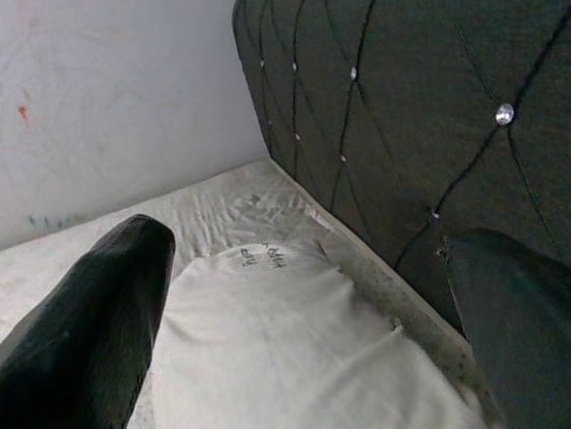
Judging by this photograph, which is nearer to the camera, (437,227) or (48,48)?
(437,227)

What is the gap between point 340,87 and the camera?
2.207 feet

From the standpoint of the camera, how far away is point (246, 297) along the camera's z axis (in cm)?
52.7

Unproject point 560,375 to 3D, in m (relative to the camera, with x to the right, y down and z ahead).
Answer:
(0.043, 0.025, 0.066)

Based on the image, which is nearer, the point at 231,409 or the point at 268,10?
the point at 231,409

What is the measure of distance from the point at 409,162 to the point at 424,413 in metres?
0.32

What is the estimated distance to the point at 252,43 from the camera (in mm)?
1092

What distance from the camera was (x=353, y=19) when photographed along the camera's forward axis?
564 millimetres

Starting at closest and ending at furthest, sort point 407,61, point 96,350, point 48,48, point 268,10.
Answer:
point 96,350 < point 407,61 < point 268,10 < point 48,48

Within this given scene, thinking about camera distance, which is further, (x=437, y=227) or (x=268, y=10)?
(x=268, y=10)

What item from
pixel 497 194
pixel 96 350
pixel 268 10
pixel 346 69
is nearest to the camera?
pixel 96 350

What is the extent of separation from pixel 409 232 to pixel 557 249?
0.872ft

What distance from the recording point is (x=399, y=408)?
13.84 inches

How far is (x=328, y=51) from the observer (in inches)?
26.27

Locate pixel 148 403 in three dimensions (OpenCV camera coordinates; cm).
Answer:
(-20.6, 28.6, 62.0)

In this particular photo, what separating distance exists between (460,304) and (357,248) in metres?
0.73

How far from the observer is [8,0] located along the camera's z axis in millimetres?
1127

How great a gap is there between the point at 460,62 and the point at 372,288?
0.42 meters

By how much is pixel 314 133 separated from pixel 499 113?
0.52 metres

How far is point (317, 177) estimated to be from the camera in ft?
3.19

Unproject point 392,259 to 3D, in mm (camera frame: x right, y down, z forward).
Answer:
(185, 78, 726)

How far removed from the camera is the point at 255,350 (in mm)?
435

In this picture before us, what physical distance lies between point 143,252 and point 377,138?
573 millimetres
